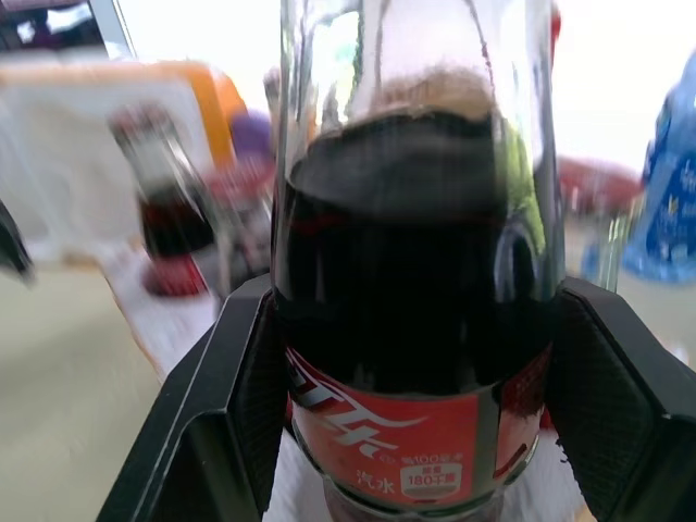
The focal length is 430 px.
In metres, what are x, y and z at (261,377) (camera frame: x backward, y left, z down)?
(-0.067, 0.013, 0.018)

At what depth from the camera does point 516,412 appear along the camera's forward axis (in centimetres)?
6.9

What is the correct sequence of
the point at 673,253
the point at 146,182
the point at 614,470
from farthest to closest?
the point at 673,253, the point at 146,182, the point at 614,470

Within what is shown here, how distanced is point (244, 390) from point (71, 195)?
38.6cm

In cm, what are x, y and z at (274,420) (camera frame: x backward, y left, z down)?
(-7.3, 1.2, 2.7)

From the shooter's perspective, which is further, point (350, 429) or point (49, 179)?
point (49, 179)

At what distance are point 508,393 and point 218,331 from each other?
4.7 centimetres

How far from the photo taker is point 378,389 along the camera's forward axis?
62 mm

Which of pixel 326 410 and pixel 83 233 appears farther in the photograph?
pixel 83 233

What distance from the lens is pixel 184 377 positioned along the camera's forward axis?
0.062 m

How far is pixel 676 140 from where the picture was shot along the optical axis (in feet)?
1.004

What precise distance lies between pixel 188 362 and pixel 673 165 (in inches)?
14.76

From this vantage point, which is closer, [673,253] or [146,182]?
[146,182]

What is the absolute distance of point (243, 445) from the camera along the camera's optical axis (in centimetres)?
6.1

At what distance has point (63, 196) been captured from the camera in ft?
1.206

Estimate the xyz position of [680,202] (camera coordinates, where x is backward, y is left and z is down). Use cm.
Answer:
(-32.1, -25.5, -4.5)

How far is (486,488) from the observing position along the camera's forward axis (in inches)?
2.93

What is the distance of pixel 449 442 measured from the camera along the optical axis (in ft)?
0.213

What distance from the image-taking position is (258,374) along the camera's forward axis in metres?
0.066

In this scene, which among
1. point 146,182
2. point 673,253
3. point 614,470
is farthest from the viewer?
point 673,253

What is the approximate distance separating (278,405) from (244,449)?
14 millimetres
